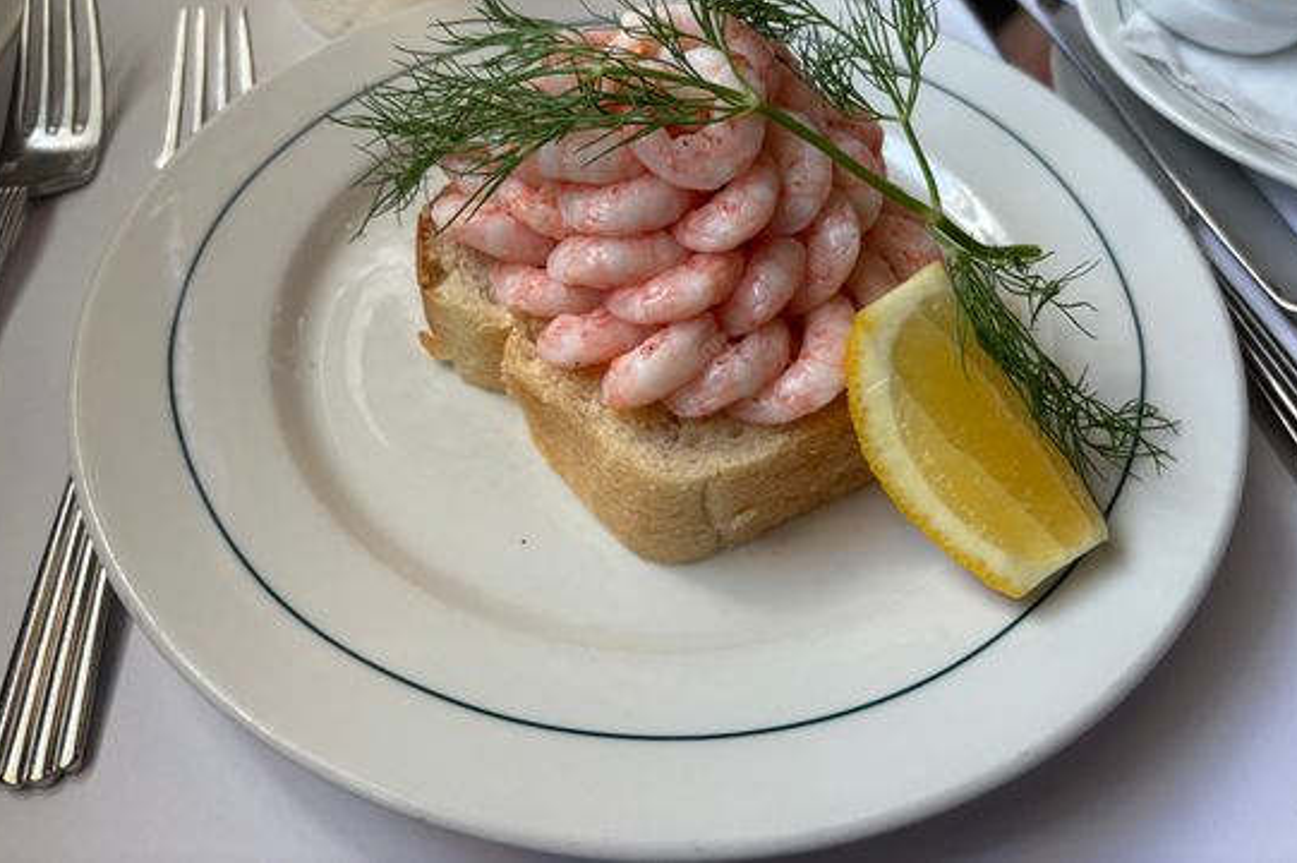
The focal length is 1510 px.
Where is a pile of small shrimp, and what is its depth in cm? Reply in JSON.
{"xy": [696, 245], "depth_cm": 30.4}
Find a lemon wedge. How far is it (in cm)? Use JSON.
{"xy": [962, 442], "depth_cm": 28.6}
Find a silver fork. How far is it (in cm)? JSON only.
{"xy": [73, 562], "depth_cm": 30.0}
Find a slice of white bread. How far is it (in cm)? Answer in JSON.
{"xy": [634, 447], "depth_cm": 31.1}
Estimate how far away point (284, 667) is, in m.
0.271
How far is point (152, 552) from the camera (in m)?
0.282
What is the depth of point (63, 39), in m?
0.410
